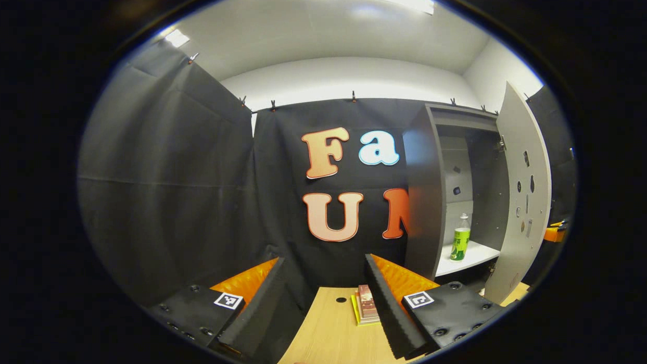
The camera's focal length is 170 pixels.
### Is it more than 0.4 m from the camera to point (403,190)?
yep

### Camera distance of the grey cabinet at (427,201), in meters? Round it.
Somewhere near 0.51 m.

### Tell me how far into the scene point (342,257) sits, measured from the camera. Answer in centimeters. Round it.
About 89 cm from the camera.

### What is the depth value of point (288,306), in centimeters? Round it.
That's 82 cm.

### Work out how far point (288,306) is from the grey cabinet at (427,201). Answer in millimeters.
They're about 1122 mm apart.

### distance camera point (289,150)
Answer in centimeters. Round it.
Point (289,150) sits about 101 cm away.

